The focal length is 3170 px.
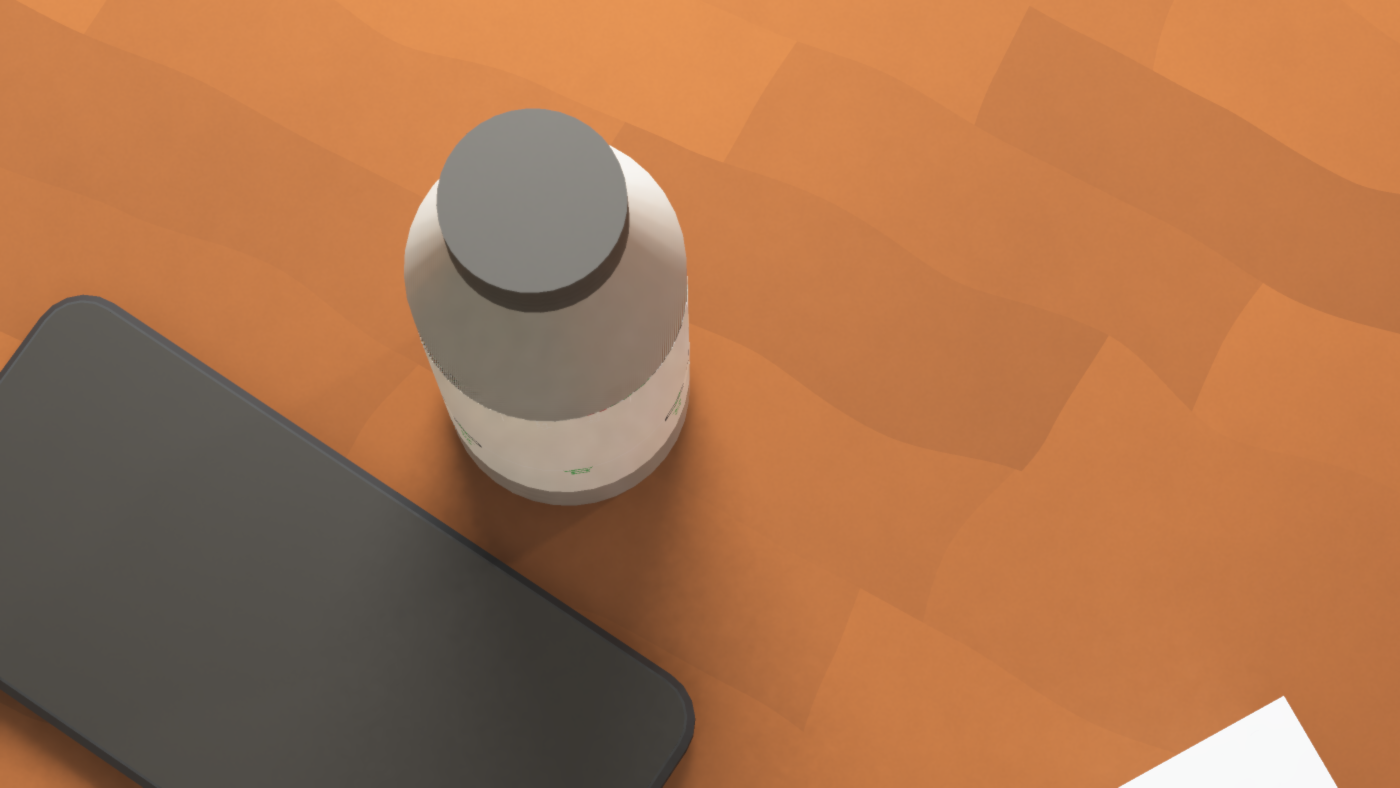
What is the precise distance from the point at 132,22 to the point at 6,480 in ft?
0.323

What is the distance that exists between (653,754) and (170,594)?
98 millimetres

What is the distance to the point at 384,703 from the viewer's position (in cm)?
60.7

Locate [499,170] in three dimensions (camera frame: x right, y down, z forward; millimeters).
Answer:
(-31, -35, 498)

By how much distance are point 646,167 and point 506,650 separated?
103mm

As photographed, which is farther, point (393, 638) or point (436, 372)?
point (393, 638)

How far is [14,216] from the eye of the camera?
63.6 cm

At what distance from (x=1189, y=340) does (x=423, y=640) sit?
0.533ft

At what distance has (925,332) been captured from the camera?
63.0 cm

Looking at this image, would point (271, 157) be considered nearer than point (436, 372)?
No

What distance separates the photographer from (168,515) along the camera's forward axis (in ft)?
2.016

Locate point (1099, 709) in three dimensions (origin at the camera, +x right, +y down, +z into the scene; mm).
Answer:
(77, 61, 614)

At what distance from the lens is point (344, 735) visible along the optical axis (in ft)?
1.986

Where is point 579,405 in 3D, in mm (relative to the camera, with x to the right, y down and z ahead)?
(-20, 2, 536)

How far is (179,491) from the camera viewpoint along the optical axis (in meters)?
0.616

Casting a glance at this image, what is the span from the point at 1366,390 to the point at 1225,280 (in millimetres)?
35

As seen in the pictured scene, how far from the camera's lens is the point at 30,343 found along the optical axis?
0.622 m

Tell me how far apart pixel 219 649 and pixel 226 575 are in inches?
0.57

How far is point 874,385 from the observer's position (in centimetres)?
62.8

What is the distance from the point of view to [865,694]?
0.615 m
